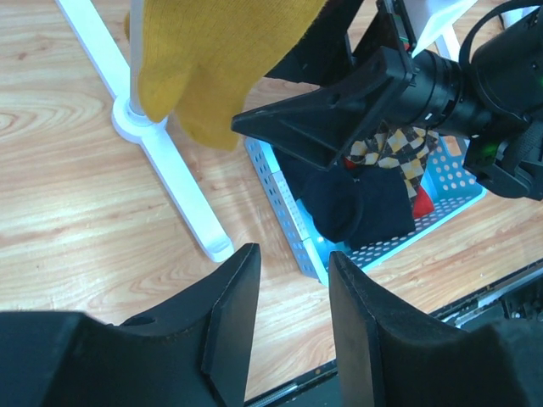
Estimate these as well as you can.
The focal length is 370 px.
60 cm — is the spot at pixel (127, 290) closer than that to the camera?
yes
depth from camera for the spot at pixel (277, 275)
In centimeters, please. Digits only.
46.5
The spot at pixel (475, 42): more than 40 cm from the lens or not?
yes
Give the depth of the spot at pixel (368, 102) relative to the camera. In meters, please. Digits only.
0.230
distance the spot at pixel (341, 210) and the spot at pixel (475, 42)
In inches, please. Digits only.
18.1
